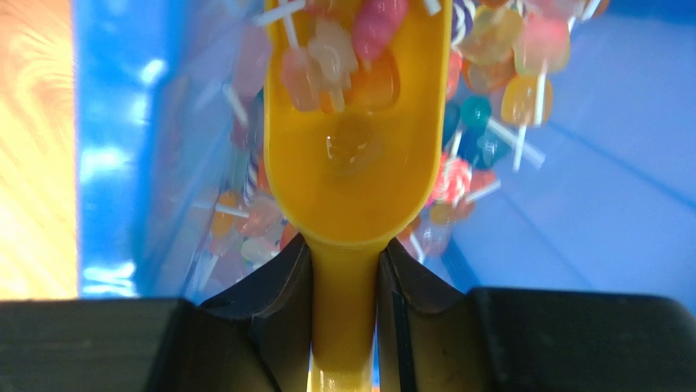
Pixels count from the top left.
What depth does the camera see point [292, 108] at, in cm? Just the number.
12.6
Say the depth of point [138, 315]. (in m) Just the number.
0.033
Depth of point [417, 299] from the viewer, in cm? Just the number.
7.4
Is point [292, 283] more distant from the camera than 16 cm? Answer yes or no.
no
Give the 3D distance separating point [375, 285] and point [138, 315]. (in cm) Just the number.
9.3
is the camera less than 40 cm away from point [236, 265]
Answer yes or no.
yes
